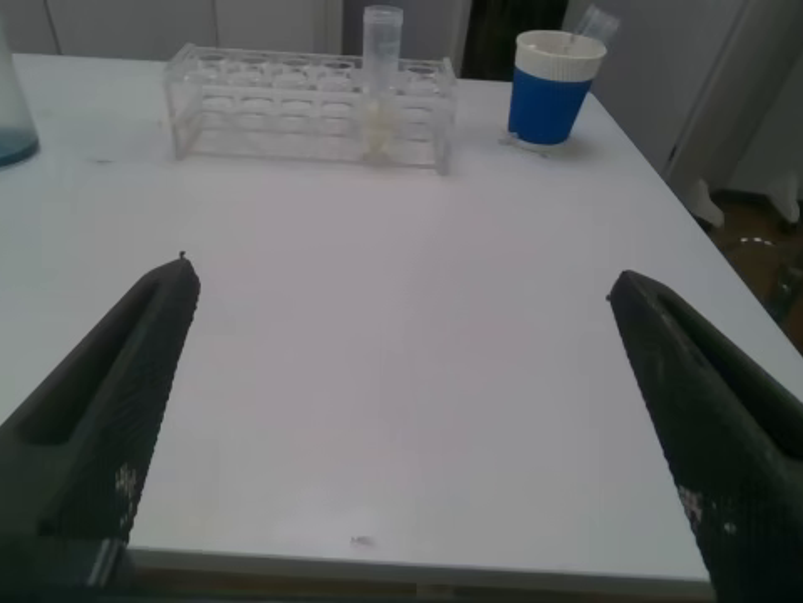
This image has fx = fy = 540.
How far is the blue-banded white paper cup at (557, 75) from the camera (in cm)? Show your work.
Real span ≈ 10.2 cm
Opposite edges: (550, 145), (562, 32)
Span in the image = √((562 - 550)² + (145 - 32)²) = 114 px
Depth = focal length × real span / span in the image = 540 × 10.2 / 114 = 48.3 cm
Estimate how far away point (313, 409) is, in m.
0.278
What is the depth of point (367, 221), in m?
0.411
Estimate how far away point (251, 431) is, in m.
0.266
